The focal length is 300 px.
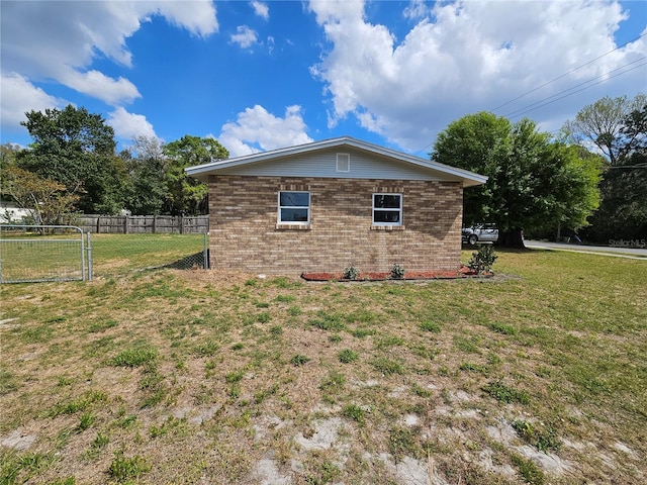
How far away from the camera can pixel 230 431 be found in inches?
92.0

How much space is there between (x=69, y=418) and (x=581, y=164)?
2144cm

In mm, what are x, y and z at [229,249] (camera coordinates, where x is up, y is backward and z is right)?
(-184, -8312, -2625)

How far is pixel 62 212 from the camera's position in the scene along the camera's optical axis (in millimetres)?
22641

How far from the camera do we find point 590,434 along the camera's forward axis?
2398 millimetres

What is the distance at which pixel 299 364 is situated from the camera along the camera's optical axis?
3.43 m

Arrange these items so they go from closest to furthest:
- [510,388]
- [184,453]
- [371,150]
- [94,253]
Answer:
1. [184,453]
2. [510,388]
3. [371,150]
4. [94,253]

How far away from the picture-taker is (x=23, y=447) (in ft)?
7.09

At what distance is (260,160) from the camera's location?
26.2 ft

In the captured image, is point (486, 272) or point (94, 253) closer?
point (486, 272)

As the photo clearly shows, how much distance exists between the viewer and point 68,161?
91.8 ft

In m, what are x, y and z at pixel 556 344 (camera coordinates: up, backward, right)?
(-1.42, -4.12, 3.25)

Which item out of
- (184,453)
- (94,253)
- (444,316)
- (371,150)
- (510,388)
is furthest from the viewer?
(94,253)

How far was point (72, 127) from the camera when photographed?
29875 mm

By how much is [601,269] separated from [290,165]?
11639mm

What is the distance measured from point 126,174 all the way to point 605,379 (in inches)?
1674

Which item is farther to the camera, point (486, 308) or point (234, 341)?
point (486, 308)

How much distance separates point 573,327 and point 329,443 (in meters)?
4.72

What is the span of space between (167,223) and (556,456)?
29863 millimetres

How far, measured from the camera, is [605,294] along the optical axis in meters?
7.00

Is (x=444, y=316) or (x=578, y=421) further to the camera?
(x=444, y=316)

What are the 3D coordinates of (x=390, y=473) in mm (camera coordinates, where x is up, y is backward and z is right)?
(-1563, -2004, 455)

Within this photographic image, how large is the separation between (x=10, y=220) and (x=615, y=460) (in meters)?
37.8
